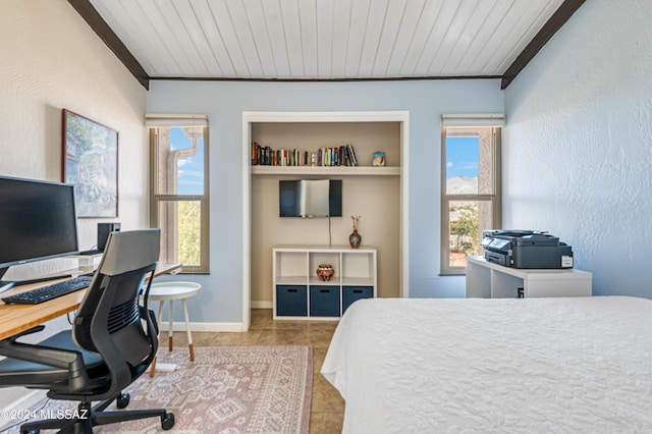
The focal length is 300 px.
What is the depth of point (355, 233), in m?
3.486
